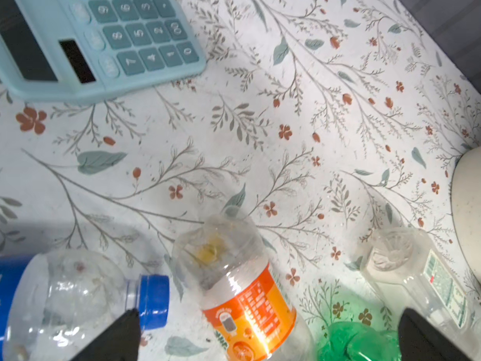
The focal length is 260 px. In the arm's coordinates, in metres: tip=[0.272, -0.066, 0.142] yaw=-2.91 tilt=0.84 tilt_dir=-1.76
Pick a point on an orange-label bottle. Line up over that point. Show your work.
Orange-label bottle: pixel (253, 320)
Spot straight below the gripper: (212, 298)
Gap right in the image ≈ 0.026 m
Gap up in the image ≈ -0.013 m
Image right, in the arm's axes = (cos(yaw), sin(yaw)) = (cos(-2.91), sin(-2.91)) = (-0.973, -0.230)
Image up, in the arm's axes = (-sin(yaw), cos(yaw)) = (0.230, -0.973)
Move = gap right × image right + gap up × image up = 0.026 × (-0.973, -0.230) + (-0.013) × (0.230, -0.973) = (-0.028, 0.007) m
Goal = tip + move = (0.272, -0.066) + (-0.028, 0.007) = (0.244, -0.059) m
Distance to move = √((-0.028)² + 0.007²) = 0.029 m
Lined up to begin with (within 0.02 m)? 0.029 ≥ 0.02, so no
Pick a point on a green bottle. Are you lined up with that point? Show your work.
Green bottle: pixel (359, 356)
Spot straight below the gripper: (212, 298)
Gap right in the image ≈ 0.116 m
Gap up in the image ≈ -0.046 m
Image right, in the arm's axes = (cos(yaw), sin(yaw)) = (cos(-2.91), sin(-2.91)) = (-0.973, -0.230)
Image up, in the arm's axes = (-sin(yaw), cos(yaw)) = (0.230, -0.973)
Move = gap right × image right + gap up × image up = 0.116 × (-0.973, -0.230) + (-0.046) × (0.230, -0.973) = (-0.123, 0.018) m
Goal = tip + move = (0.272, -0.066) + (-0.123, 0.018) = (0.149, -0.048) m
Distance to move = √((-0.123)² + 0.018²) = 0.124 m
Lined up (within 0.02 m)? 0.124 ≥ 0.02, so no
